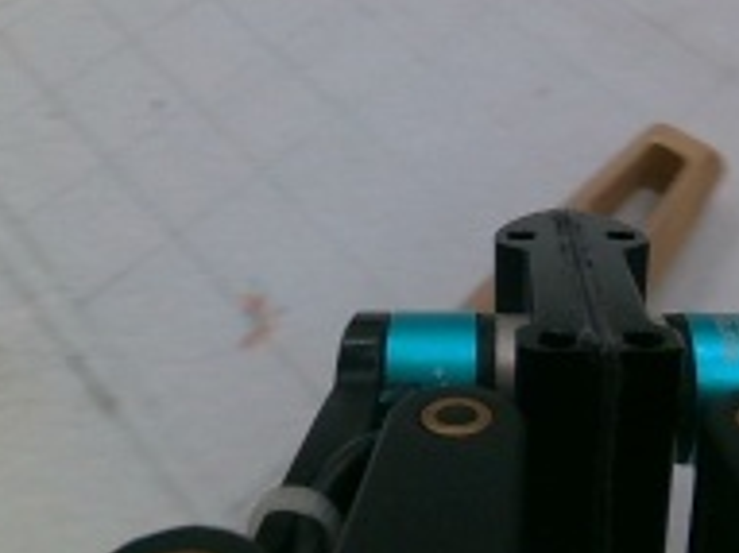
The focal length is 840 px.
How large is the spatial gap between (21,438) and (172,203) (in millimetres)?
47

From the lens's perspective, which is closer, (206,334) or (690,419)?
(690,419)

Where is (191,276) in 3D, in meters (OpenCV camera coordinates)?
(-0.030, 0.000, 0.151)

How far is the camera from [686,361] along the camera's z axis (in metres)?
0.075

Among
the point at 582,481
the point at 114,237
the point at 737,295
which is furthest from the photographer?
the point at 114,237

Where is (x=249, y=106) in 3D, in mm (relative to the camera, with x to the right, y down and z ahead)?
(-23, -34, 168)

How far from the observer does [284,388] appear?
0.139 m

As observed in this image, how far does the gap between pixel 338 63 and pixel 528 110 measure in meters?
0.040

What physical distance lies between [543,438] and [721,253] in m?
0.079

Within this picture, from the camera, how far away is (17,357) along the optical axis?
0.149m

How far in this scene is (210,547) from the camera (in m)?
0.059

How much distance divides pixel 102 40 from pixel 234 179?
0.163 ft

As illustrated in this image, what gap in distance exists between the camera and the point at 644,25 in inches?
6.44

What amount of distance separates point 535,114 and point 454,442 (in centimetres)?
10.5

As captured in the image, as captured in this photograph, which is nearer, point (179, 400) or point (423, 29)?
point (179, 400)

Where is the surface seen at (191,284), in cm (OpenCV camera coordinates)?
(-3.0, 0.1, 15.1)

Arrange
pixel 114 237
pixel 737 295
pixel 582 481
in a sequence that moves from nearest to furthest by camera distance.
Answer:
pixel 582 481
pixel 737 295
pixel 114 237

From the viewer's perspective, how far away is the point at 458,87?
0.163 meters

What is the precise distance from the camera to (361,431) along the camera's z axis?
0.250 ft

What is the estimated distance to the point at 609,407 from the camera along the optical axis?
7.1 centimetres

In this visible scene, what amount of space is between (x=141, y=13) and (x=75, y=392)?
0.085 m

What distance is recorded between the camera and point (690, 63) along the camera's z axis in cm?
15.7

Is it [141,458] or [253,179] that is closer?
[141,458]
